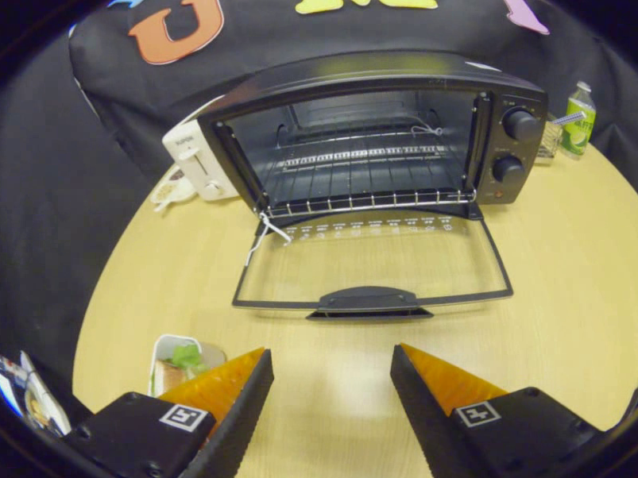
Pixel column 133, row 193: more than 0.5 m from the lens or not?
yep

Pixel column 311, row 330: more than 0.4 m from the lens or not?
nope

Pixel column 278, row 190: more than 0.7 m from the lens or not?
nope

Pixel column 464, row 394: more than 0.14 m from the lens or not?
nope

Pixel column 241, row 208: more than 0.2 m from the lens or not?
yep

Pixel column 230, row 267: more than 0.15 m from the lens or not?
yep

